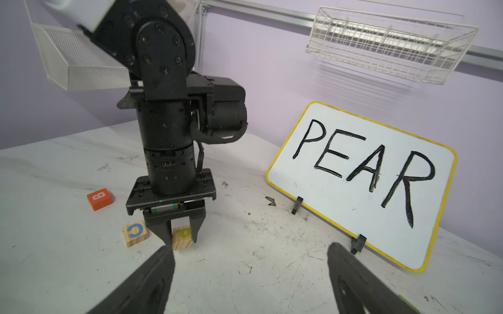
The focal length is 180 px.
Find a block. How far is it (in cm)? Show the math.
Position in the image: (135, 232)
Opposite edges: (131, 224), (138, 242)
Span in pixels = √((138 − 131)² + (242 − 224)²) = 19 px
True span ≈ 3.1 cm
Distance from the camera = focal length × true span / span in pixels = 180 × 3.1 / 19 = 29.4 cm
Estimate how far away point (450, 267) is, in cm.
39.7
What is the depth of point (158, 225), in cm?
21.7
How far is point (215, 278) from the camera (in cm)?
27.1
